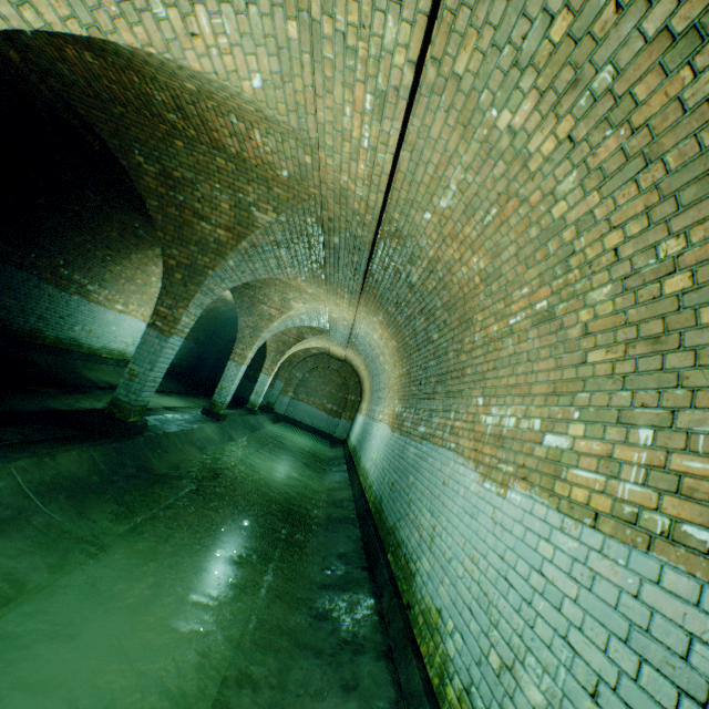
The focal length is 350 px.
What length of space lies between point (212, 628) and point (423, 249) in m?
4.68

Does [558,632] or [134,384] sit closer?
[558,632]

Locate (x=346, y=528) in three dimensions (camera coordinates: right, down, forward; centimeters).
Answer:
(-15, 315, 641)

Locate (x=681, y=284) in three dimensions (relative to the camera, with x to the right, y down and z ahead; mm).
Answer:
(1542, -331, 1670)

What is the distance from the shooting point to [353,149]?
354cm

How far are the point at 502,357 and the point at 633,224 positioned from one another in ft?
5.53

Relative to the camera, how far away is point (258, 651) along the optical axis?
3074 millimetres

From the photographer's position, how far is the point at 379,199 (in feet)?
13.7

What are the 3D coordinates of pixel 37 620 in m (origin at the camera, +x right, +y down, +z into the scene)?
(-2.39, 2.01, 2.67)

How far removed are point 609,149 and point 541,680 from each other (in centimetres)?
280

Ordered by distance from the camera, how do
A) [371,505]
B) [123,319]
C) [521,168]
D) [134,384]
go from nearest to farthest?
[521,168]
[134,384]
[371,505]
[123,319]

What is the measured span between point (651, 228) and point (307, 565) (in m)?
5.18

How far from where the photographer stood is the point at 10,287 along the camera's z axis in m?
8.37

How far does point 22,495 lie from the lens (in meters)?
3.59

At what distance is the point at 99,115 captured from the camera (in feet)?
16.5

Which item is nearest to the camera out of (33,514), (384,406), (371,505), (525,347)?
(525,347)

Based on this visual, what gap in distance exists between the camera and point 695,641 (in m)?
1.24

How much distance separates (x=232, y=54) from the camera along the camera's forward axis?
9.48ft

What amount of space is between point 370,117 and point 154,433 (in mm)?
6545

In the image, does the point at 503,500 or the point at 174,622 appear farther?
the point at 174,622

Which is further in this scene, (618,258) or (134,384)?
(134,384)

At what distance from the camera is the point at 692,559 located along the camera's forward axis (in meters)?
1.34

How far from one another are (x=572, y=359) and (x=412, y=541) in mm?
2931
